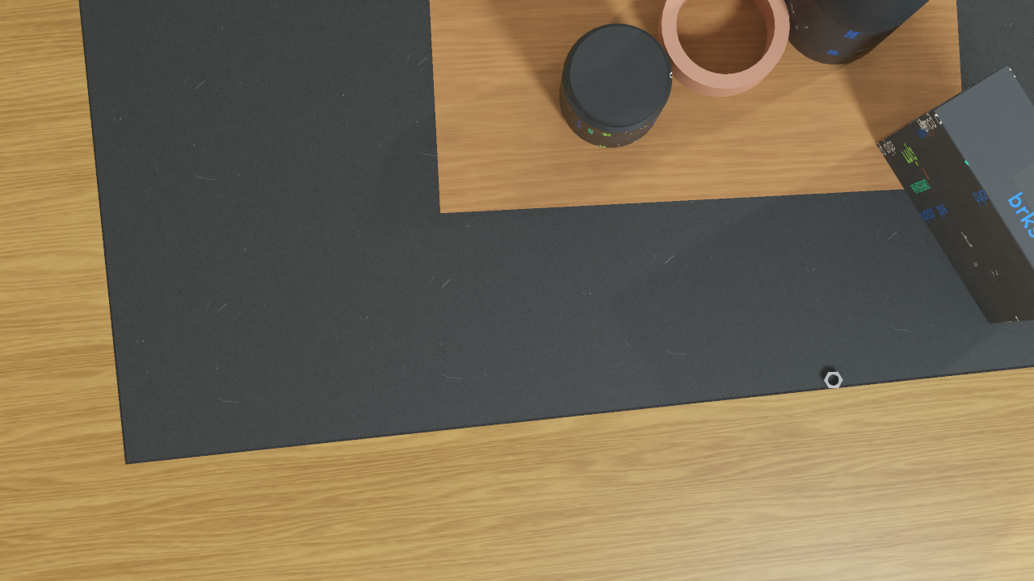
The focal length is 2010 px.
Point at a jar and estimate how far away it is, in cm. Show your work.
Pixel: (614, 85)
Edge pixels: (562, 75), (668, 96)
Span in pixels = √((668 − 562)² + (96 − 75)²) = 108 px
Physical span ≈ 7.9 cm
Depth = focal length × physical span / span in pixels = 2010 × 7.9 / 108 = 147.0 cm
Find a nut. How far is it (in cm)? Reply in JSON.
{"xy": [838, 382], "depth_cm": 158.1}
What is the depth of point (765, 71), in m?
1.547
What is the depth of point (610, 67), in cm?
146.4
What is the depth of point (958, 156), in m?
1.383
